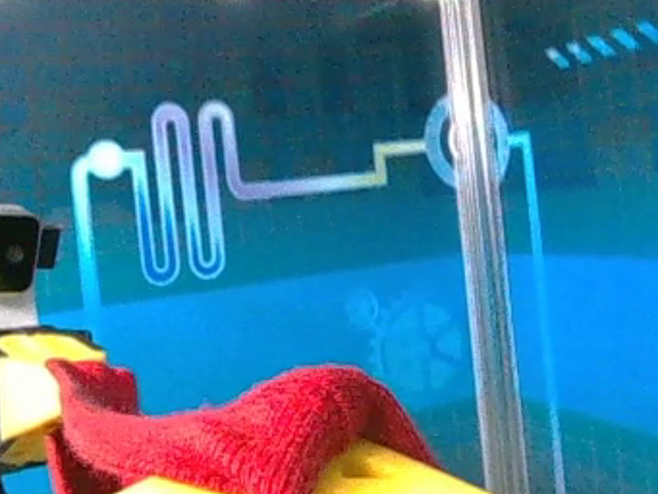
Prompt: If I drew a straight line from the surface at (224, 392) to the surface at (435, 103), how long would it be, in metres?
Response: about 0.447 metres

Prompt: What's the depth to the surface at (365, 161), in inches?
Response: about 36.7 inches

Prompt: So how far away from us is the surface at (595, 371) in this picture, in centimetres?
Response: about 88.1 centimetres

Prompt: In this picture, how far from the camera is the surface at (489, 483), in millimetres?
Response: about 1019 millimetres

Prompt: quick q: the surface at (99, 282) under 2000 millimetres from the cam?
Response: yep

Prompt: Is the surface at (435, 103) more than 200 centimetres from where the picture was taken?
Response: nope

